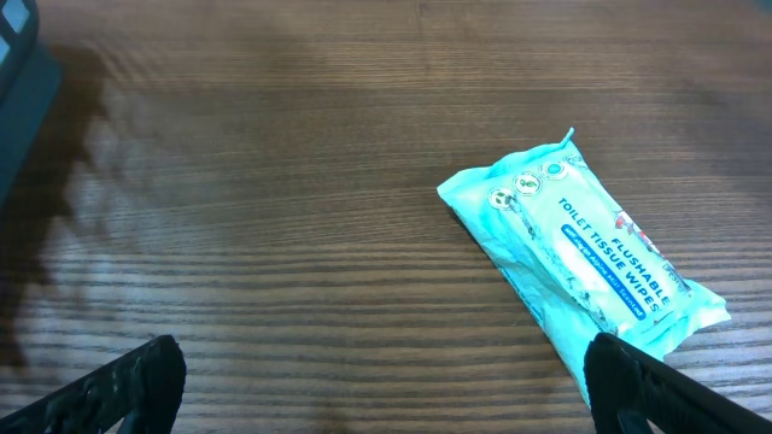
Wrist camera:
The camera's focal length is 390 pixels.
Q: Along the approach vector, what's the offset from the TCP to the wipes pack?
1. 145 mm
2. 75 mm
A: 2
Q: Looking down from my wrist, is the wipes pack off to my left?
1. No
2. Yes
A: 1
